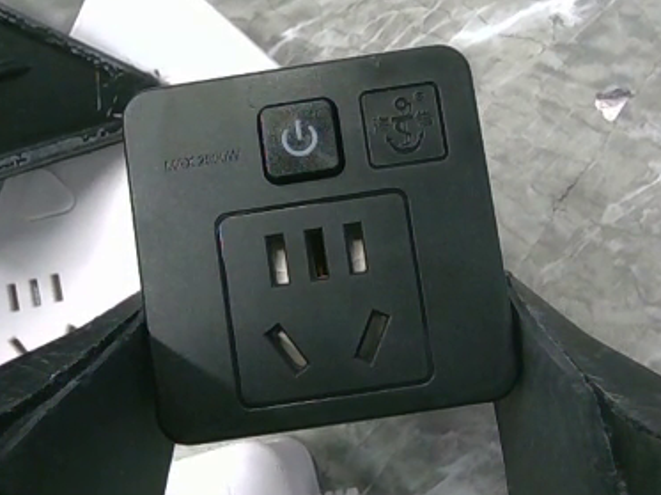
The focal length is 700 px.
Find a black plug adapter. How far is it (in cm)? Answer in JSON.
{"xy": [323, 284], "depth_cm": 11.2}
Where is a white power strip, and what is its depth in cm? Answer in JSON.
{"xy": [52, 263], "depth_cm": 18.9}
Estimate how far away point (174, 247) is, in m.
0.11
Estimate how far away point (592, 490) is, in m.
0.08
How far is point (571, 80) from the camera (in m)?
0.23
